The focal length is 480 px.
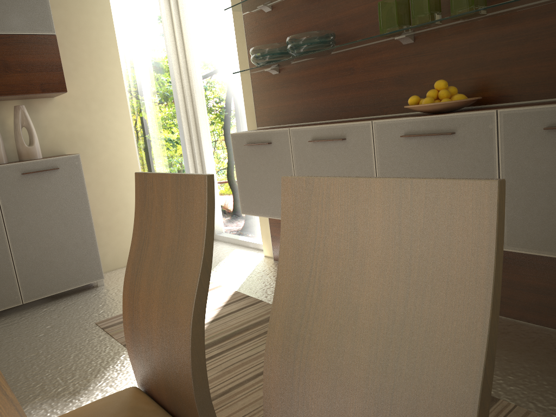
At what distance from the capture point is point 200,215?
38.8 inches

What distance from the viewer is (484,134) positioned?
192 centimetres

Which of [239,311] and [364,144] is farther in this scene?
[239,311]

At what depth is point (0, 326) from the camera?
3122 millimetres

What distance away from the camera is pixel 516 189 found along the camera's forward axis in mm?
1870

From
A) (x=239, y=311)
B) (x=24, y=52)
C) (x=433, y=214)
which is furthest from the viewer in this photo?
(x=24, y=52)

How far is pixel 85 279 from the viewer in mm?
3604

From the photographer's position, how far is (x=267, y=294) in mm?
3111

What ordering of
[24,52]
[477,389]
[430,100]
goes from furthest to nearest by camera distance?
[24,52], [430,100], [477,389]

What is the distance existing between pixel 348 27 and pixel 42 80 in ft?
6.94

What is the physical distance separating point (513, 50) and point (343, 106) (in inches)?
40.4

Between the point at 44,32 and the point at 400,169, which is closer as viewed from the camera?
the point at 400,169

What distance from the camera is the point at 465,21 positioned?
2160mm

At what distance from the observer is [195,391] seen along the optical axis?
979 millimetres

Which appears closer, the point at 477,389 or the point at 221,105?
the point at 477,389

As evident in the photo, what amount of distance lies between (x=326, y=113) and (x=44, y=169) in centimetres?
200

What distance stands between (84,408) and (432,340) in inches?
37.2

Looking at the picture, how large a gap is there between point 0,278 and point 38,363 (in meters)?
1.01

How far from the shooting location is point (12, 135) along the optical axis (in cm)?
353

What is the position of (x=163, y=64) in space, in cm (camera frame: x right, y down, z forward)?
(-104, -130, 437)

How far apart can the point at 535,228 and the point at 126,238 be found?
3246 millimetres

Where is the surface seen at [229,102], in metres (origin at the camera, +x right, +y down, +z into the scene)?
(-0.41, -0.89, 4.07)

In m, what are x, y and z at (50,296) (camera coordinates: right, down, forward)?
(-1.70, 0.66, 3.60)
